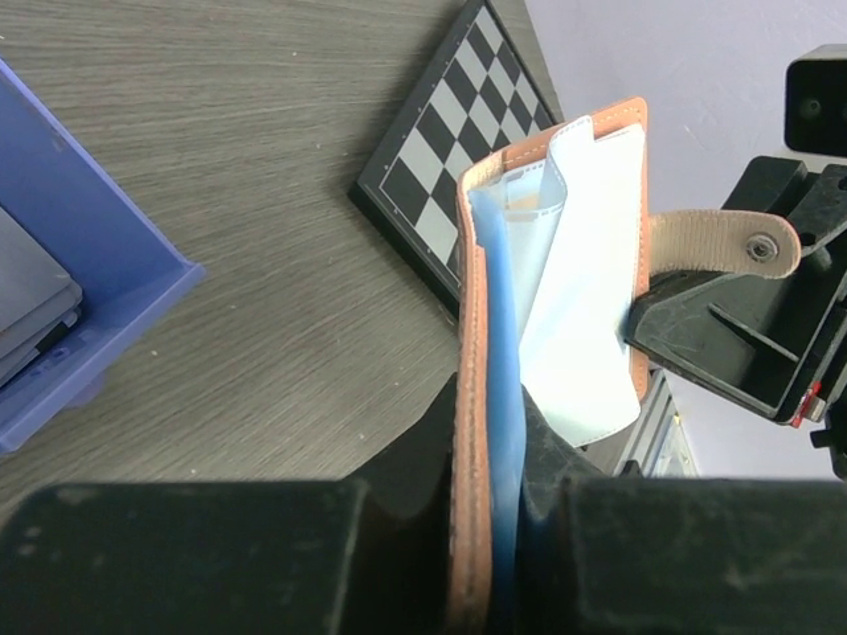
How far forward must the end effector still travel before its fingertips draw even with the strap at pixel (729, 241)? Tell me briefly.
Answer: Approximately 5.2 centimetres.
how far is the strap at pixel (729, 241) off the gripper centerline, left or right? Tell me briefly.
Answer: About 7.8 centimetres right, I think.
